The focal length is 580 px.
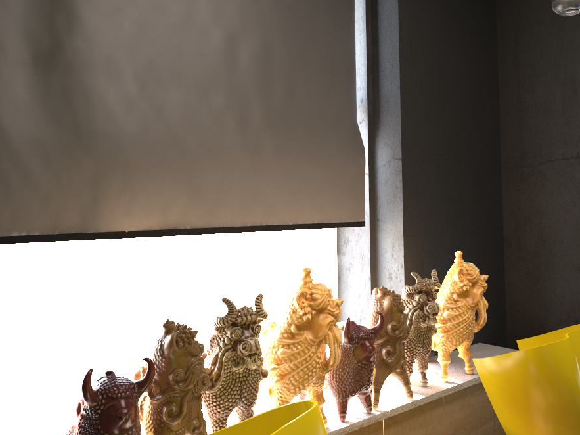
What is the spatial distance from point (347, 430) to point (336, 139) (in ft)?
5.13

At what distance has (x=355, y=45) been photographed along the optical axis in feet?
11.3

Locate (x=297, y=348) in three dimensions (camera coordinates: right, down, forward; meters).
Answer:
(0.03, 0.49, 2.25)

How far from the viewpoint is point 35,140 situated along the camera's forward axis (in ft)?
7.39

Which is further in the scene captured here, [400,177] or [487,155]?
[487,155]

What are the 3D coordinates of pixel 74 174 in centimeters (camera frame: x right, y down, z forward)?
(-87, -18, 236)

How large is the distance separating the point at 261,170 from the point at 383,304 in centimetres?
91

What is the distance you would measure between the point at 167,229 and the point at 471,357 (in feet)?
6.46

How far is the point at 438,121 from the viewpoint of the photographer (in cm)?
358

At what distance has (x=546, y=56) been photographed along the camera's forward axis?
12.4 ft

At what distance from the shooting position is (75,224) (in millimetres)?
2371

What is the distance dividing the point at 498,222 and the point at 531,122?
722 millimetres

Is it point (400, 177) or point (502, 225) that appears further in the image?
point (502, 225)

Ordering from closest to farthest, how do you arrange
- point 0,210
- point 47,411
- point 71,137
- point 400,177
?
point 0,210
point 71,137
point 47,411
point 400,177

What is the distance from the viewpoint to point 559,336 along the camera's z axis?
284 centimetres

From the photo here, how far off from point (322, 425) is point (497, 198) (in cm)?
286

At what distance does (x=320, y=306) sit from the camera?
2257mm

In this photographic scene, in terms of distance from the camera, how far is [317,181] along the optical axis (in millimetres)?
3209

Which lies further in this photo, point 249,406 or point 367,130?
point 367,130

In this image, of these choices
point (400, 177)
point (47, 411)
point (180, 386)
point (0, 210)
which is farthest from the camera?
point (400, 177)

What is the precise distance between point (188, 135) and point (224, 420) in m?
1.24

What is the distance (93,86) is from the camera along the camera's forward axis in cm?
237

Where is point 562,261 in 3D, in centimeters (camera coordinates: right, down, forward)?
(177, 29, 375)
